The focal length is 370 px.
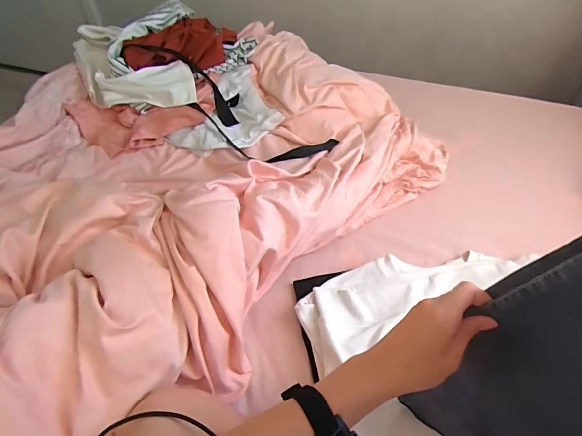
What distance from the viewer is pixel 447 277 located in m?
0.694

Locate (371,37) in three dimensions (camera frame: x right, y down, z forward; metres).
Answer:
(0.326, -0.735, 1.516)

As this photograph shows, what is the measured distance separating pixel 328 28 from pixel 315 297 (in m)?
1.268

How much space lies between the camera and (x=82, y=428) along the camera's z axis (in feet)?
1.430

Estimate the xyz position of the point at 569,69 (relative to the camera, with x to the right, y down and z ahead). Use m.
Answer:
(0.990, -0.529, 1.325)

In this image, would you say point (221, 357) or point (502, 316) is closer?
point (502, 316)

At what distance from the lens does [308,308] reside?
64.3 cm

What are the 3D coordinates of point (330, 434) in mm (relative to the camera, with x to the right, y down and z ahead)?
(34, 184, 316)

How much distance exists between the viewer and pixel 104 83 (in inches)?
37.02

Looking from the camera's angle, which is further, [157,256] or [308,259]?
[308,259]

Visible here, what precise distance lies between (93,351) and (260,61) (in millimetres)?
877

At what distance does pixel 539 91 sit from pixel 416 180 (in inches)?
35.55

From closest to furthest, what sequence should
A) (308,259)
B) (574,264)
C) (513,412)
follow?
(574,264) < (513,412) < (308,259)

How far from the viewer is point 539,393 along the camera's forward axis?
0.342m

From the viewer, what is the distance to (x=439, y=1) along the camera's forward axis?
1.380 m

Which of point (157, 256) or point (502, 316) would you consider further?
point (157, 256)

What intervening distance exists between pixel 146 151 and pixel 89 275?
0.506m

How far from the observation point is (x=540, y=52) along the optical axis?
1328mm

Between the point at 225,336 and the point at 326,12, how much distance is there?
1.388 meters

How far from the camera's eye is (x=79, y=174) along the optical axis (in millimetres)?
898

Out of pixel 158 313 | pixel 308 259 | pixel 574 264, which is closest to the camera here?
pixel 574 264

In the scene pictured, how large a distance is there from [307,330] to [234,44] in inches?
33.25

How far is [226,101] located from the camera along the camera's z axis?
3.227 feet
